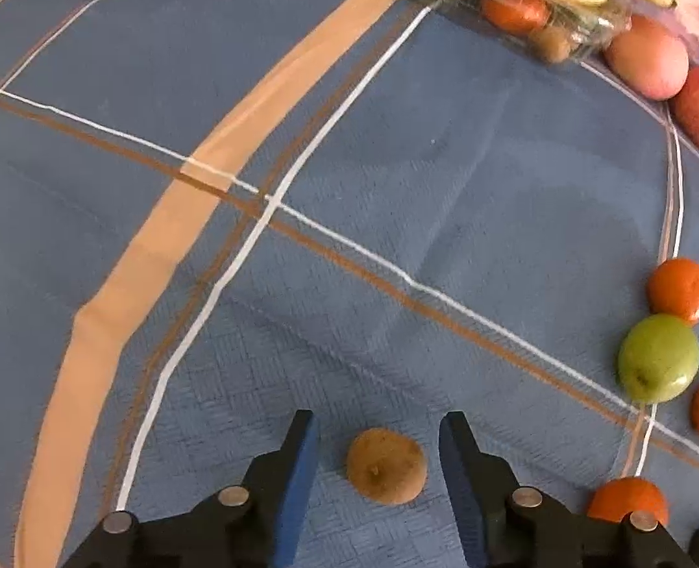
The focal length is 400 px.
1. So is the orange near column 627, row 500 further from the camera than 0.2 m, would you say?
no
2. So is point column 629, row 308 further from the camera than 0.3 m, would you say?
no
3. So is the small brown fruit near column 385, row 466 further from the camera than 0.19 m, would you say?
no
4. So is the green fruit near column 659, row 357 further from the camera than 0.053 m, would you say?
yes
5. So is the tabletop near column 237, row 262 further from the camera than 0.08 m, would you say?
yes
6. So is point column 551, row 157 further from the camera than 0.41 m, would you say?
no
